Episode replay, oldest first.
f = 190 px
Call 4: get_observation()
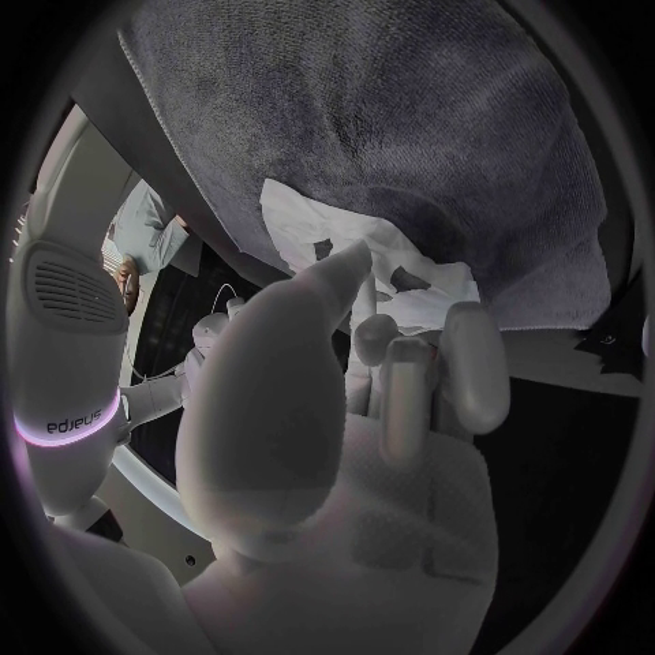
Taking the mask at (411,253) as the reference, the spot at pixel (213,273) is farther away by 1.119m.
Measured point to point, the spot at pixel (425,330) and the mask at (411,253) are 0.135m apart.
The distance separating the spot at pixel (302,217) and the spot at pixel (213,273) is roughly 1.426m.
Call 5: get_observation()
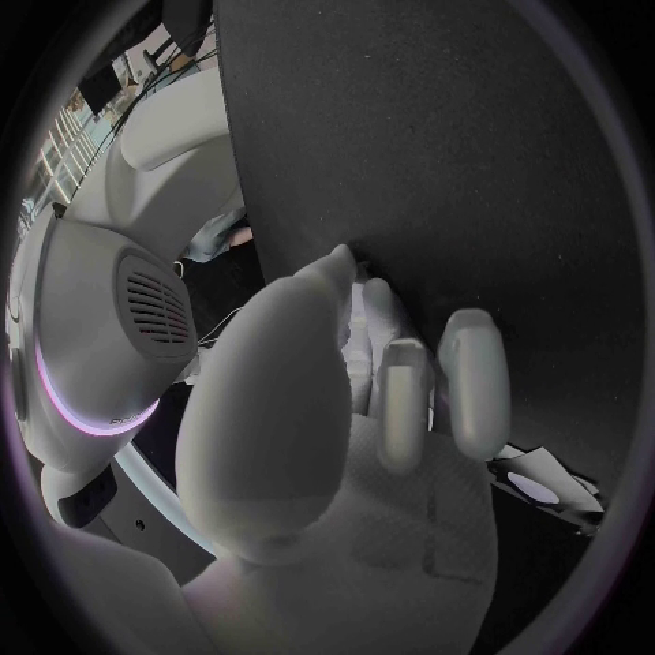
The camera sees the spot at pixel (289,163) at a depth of 0.104m.
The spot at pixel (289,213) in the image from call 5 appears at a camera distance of 0.150m.
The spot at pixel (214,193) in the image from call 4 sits 0.143m from the camera.
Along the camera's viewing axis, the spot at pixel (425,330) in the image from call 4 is 0.214m out.
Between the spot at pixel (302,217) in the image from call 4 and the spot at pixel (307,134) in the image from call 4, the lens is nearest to the spot at pixel (307,134) in the image from call 4.
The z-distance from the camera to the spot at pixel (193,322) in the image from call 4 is 1.209m.
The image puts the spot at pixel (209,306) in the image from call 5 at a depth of 1.297m.
